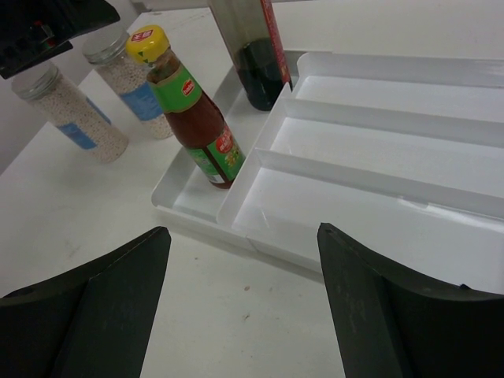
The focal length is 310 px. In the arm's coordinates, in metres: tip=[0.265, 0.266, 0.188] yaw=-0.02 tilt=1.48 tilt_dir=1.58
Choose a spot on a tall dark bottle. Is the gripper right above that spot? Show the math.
Tall dark bottle: pixel (246, 21)
Going straight down, the gripper lands at: (306, 313)
Offset right in the picture ≈ -0.010 m
Offset up in the picture ≈ 0.259 m
Picture right, in the arm's axes = (cos(yaw), sin(yaw)) = (cos(-0.02), sin(-0.02)) = (1.000, -0.020)
Picture up, in the arm's axes = (-sin(yaw), cos(yaw)) = (0.020, 1.000)
Move = offset right * picture right + offset up * picture up = -0.010 * (1.000, -0.020) + 0.259 * (0.020, 1.000) = (-0.005, 0.259) m
Target = tip + move = (0.265, 0.266) + (-0.005, 0.259) = (0.260, 0.525) m
Length of the move = sqrt((-0.005)^2 + 0.259^2) = 0.259 m
Lined up (within 0.02 m)? 0.259 >= 0.02, so no
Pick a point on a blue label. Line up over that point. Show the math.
Blue label: pixel (140, 100)
Going straight down, the gripper lands at: (306, 313)
Offset right in the picture ≈ -0.175 m
Offset up in the picture ≈ 0.261 m
Picture right, in the arm's axes = (cos(yaw), sin(yaw)) = (cos(-0.02), sin(-0.02)) = (1.000, -0.020)
Picture up, in the arm's axes = (-sin(yaw), cos(yaw)) = (0.020, 1.000)
Move = offset right * picture right + offset up * picture up = -0.175 * (1.000, -0.020) + 0.261 * (0.020, 1.000) = (-0.170, 0.265) m
Target = tip + move = (0.265, 0.266) + (-0.170, 0.265) = (0.095, 0.531) m
Length of the move = sqrt((-0.170)^2 + 0.265^2) = 0.315 m
Lined up before the move (within 0.02 m)? 0.315 >= 0.02, so no
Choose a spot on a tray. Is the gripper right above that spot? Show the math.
Tray: pixel (382, 146)
Going straight down, the gripper lands at: (306, 313)
Offset right in the picture ≈ 0.104 m
Offset up in the picture ≈ 0.167 m
Picture right, in the arm's axes = (cos(yaw), sin(yaw)) = (cos(-0.02), sin(-0.02)) = (1.000, -0.020)
Picture up, in the arm's axes = (-sin(yaw), cos(yaw)) = (0.020, 1.000)
Move = offset right * picture right + offset up * picture up = 0.104 * (1.000, -0.020) + 0.167 * (0.020, 1.000) = (0.107, 0.165) m
Target = tip + move = (0.265, 0.266) + (0.107, 0.165) = (0.372, 0.431) m
Length of the move = sqrt(0.107^2 + 0.165^2) = 0.197 m
Lined up (within 0.02 m)? 0.197 >= 0.02, so no
